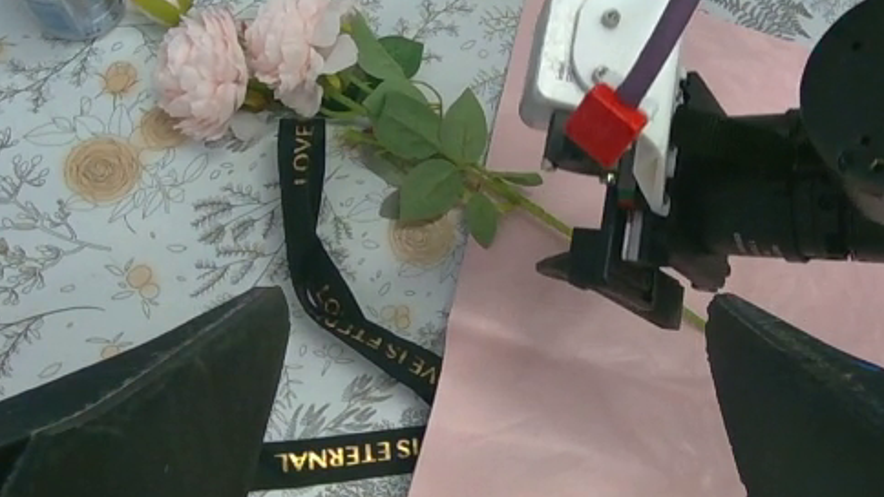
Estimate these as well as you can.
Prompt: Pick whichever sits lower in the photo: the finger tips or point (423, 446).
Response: point (423, 446)

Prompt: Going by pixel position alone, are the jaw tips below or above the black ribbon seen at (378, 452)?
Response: above

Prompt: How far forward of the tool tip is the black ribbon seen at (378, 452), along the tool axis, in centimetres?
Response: 7.2

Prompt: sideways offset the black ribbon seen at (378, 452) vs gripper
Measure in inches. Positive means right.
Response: -2.6

